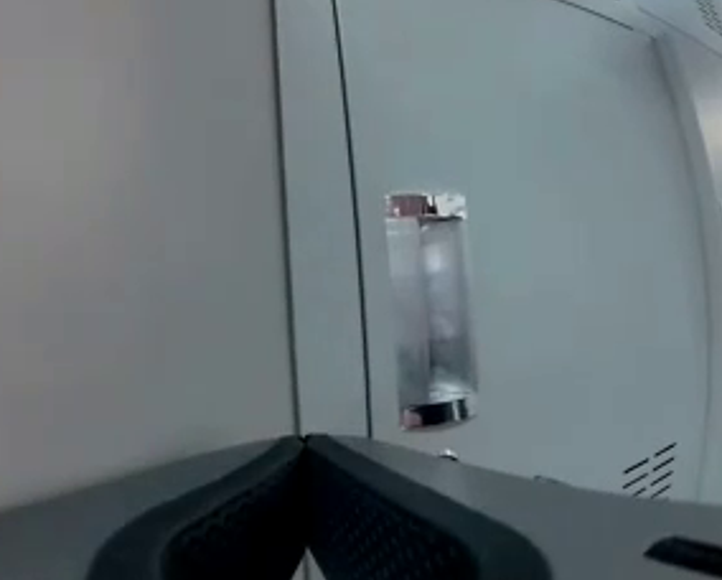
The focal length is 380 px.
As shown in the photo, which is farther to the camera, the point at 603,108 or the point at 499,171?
the point at 603,108

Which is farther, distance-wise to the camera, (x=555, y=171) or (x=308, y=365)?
(x=555, y=171)

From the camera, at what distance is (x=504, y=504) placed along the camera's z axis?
65 millimetres

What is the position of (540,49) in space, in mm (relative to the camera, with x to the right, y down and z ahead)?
(117, -146, 209)

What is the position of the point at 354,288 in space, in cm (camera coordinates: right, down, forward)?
(-0.3, 0.0, 16.4)

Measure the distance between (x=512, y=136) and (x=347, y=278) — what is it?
0.123 metres

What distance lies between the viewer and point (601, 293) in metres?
0.216

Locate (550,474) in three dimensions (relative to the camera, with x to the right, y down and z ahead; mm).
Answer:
(107, 103, 201)

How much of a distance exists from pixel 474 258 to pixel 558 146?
0.307ft

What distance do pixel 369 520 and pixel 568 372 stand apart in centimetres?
17.1

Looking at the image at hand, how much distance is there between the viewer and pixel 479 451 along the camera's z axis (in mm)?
184

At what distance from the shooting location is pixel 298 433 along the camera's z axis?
6.07 inches

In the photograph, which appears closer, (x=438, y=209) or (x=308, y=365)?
(x=308, y=365)

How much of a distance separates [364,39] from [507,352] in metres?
0.170

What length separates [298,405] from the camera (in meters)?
0.155

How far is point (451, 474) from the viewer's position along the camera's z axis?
82 mm

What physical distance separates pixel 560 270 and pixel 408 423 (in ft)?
0.382

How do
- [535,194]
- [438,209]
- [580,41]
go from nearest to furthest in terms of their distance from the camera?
1. [438,209]
2. [535,194]
3. [580,41]

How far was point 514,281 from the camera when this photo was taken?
0.633 ft

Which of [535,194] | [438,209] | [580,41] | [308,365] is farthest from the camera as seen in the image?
[580,41]

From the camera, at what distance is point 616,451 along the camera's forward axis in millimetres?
222

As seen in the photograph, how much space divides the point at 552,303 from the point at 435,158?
99mm

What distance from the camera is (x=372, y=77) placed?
16.9 centimetres
